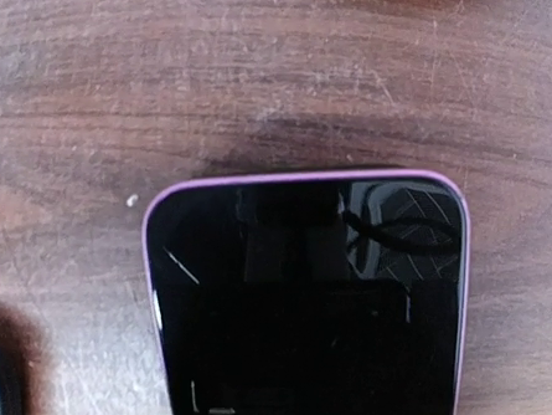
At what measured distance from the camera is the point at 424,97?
10.9 cm

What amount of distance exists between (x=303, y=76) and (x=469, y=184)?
0.055 m

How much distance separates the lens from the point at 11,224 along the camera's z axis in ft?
0.383

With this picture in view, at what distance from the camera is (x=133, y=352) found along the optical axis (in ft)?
0.379

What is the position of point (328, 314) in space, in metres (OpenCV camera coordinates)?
(0.013, 0.026, 0.100)

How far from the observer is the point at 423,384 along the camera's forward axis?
0.099 m

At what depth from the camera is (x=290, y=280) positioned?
10.0 cm

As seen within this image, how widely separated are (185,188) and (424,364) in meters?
0.075

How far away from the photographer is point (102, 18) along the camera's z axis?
0.113 m

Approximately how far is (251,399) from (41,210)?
3.27 inches

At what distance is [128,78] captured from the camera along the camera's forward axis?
113mm

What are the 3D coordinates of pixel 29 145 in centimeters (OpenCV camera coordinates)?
(-7.7, -2.0, 11.6)

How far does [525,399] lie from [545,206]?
2.48 inches

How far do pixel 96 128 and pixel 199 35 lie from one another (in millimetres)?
40

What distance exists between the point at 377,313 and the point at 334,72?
6.5 centimetres

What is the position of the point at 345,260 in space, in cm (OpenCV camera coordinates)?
(1.7, 1.3, 9.9)

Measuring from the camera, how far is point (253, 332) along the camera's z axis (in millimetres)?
101

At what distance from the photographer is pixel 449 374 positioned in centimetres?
9.9
